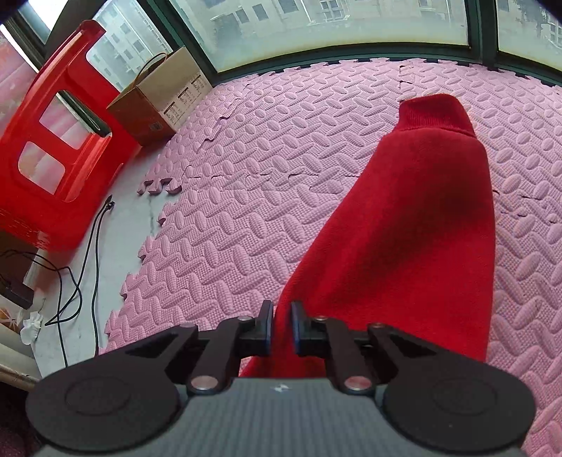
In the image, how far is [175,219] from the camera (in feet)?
1.02

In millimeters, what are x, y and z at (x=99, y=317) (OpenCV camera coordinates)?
(-255, 104, 293)

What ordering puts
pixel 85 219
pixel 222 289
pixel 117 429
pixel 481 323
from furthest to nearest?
pixel 85 219, pixel 222 289, pixel 481 323, pixel 117 429

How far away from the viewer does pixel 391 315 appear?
12.6 cm

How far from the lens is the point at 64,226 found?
0.40 m

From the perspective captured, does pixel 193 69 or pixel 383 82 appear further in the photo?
pixel 193 69

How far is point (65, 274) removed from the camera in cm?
40.8

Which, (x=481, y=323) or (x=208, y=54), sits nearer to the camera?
(x=481, y=323)

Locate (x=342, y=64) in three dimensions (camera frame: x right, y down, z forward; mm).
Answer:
(107, -307, 362)

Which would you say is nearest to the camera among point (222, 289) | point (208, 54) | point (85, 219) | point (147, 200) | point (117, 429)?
point (117, 429)

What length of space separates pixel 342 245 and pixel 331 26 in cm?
45.5

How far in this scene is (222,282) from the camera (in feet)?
0.77

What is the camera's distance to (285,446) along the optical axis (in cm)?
3.6

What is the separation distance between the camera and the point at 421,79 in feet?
0.90

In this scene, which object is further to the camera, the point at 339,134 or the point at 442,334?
the point at 339,134

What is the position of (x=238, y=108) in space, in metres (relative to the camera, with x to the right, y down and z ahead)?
(-0.072, -0.230, 0.401)

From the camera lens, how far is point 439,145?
131 mm

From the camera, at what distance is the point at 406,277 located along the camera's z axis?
12.9cm

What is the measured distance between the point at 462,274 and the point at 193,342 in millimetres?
133

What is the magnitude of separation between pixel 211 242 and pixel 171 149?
266mm

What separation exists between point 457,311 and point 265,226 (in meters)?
0.18

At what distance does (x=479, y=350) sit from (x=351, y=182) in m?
0.18

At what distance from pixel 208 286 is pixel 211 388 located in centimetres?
19.3
